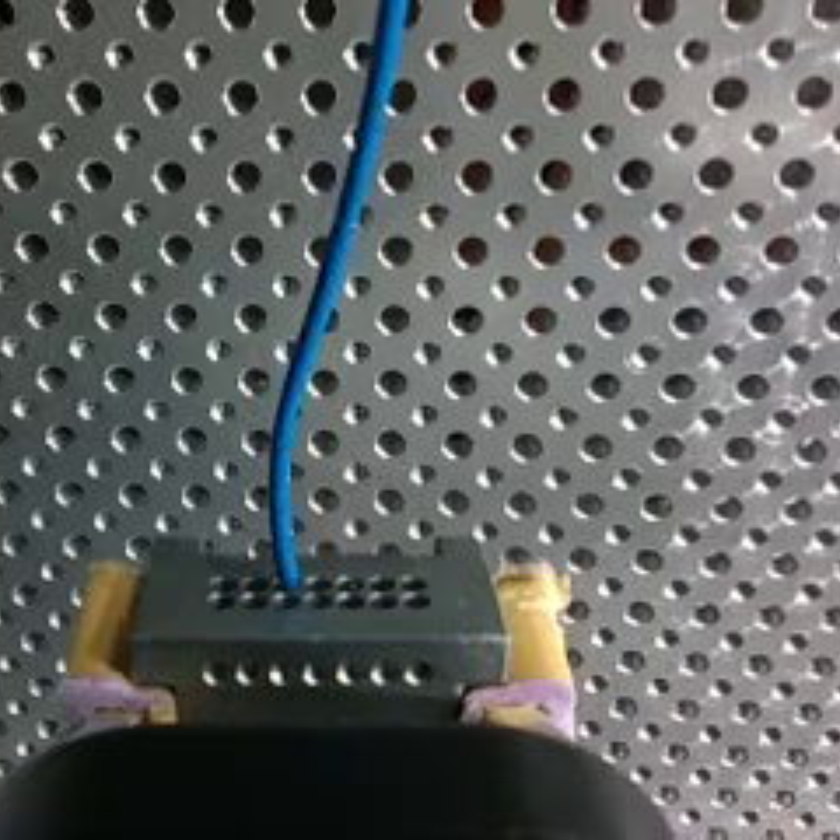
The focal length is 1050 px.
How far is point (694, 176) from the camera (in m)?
0.269
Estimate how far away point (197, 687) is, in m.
0.115
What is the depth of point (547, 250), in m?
0.285
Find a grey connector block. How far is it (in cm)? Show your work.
Location: (362, 649)
Opposite edges: (134, 631), (505, 631)
Size in pixels = 505 − 134 = 371 px
Real size ≈ 4.0 cm
Distance from the camera = focal length × real size / size in pixels = 1050 × 4.0 / 371 = 11.3 cm
